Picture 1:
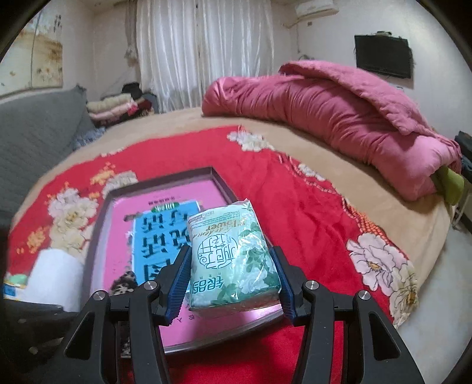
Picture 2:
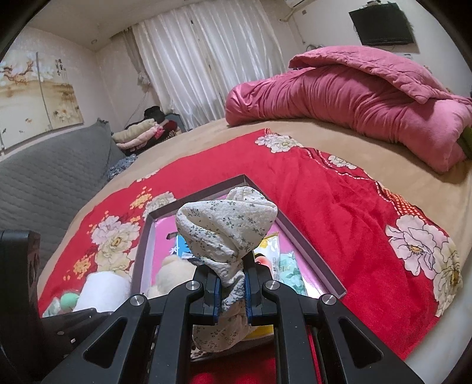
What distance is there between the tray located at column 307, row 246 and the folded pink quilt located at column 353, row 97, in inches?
Roughly 19.6 in.
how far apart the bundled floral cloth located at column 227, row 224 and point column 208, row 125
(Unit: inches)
Roughly 62.2 in.
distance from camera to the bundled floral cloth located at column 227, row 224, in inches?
Roughly 3.5 in.
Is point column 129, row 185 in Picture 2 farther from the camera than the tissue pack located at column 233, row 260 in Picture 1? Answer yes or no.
Yes.
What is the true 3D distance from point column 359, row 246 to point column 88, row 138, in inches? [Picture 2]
Roughly 71.5 in.
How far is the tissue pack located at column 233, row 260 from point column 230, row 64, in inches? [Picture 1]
Roughly 121.9 in.
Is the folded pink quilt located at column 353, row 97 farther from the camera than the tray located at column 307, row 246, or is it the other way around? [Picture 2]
The folded pink quilt.
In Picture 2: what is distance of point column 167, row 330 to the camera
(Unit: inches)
Roughly 2.0 in.
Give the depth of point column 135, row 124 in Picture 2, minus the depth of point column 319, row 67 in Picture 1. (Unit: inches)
48.2 in.
